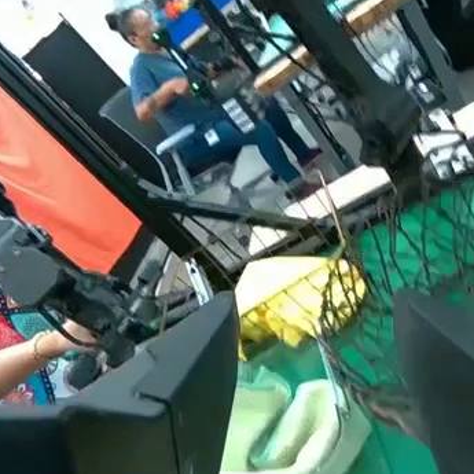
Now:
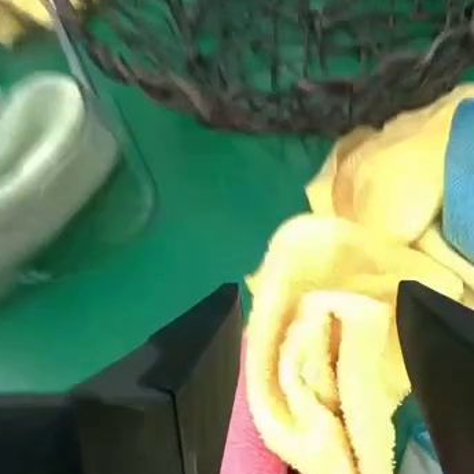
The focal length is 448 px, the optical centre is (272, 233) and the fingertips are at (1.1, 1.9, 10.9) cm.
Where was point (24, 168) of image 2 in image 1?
[301, 455]
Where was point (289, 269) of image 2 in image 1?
out of view
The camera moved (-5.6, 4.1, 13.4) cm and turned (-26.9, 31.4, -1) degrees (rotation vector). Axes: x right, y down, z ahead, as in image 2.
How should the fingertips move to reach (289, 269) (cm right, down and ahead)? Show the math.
In image 1: out of view, so can't triangulate
Estimated depth ≈ 20.2 cm
Right of the camera = (x − centre x) × depth / focal length = (289 − 272) × 20.2 / 448 = 0.8 cm
Down from the camera = (y − centre y) × depth / focal length = (269 − 233) × 20.2 / 448 = 1.6 cm
Offset = (right, down, depth) − fingertips = (0.8, 1.6, 20.2) − (1.1, 1.9, 10.9) = (-0.3, -0.3, 9.3) cm
If I closed now, would that point be between the fingertips? no
